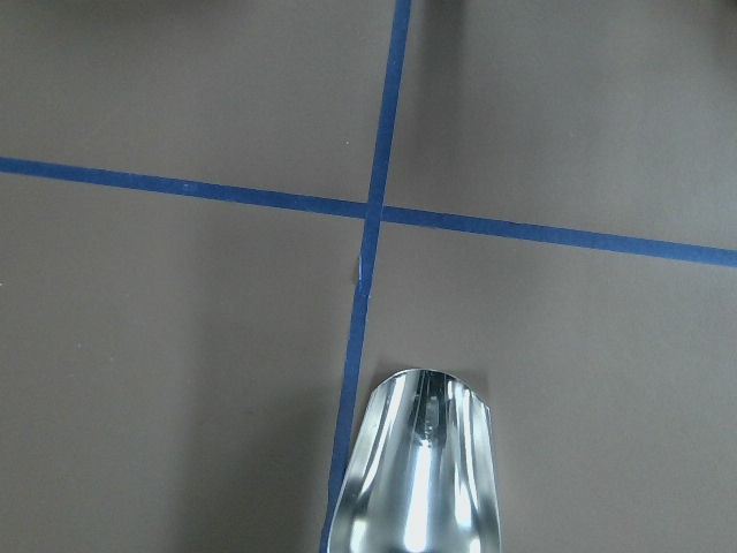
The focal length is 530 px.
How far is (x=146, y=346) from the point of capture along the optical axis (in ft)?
1.15

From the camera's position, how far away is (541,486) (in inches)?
13.13

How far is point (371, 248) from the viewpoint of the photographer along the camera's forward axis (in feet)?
1.11

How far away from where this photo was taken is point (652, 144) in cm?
32.7

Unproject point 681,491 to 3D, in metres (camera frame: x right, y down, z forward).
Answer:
(0.192, 0.134, 0.327)

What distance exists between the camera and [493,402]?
335 millimetres

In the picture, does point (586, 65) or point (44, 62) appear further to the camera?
point (44, 62)

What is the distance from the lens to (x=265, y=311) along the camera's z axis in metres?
0.34

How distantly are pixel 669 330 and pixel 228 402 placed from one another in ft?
0.92

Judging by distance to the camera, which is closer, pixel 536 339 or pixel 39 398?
pixel 536 339

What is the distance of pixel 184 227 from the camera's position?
0.35 m

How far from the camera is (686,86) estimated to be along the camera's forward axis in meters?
0.33

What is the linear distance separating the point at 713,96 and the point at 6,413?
49.8 cm

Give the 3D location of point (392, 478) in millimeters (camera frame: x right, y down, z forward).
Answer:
(13, 121, 317)

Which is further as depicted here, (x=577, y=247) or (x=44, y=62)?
(x=44, y=62)

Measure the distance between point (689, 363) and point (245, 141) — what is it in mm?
310

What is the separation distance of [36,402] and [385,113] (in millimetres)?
299

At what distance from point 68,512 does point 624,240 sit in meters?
0.40

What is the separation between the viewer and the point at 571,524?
33.2 centimetres

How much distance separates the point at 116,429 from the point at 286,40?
0.906 feet

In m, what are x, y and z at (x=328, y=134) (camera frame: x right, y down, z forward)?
(-0.026, -0.090, 0.340)
